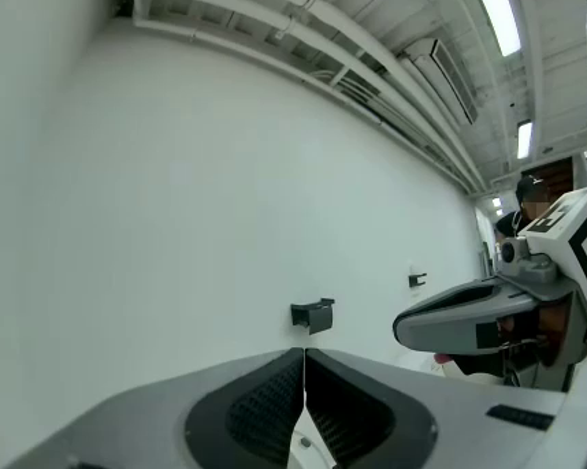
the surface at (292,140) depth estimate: 43 inches.
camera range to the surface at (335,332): 38 inches.
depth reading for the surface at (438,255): 77 inches.
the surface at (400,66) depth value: 44 inches.
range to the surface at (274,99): 44 inches.
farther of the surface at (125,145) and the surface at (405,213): The surface at (405,213).
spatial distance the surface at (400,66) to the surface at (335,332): 69 inches.
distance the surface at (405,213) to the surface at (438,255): 30 inches.
